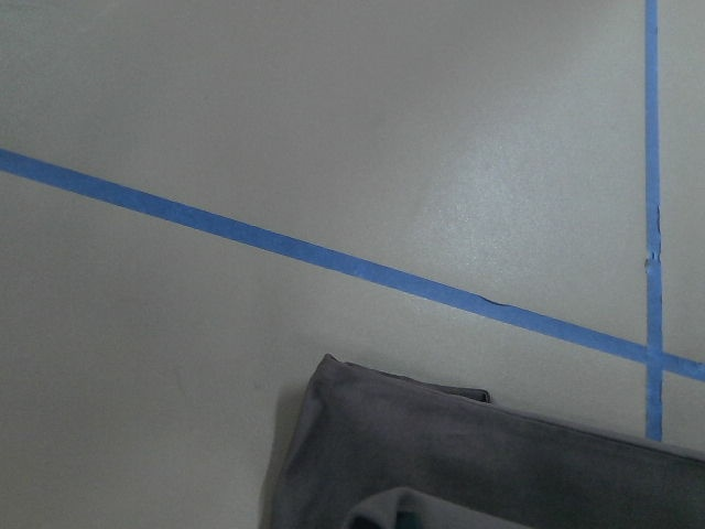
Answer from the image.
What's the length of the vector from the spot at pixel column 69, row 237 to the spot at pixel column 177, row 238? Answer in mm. It's about 45mm.
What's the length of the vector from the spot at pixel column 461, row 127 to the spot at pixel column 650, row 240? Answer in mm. It's about 130mm.
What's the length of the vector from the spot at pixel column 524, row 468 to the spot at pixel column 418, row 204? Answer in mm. It's about 138mm.
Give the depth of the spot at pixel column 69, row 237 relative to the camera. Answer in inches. Roughly 8.9in.
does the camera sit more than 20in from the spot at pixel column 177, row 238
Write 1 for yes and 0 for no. 0
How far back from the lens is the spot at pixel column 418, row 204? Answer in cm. About 27.1cm from the camera.
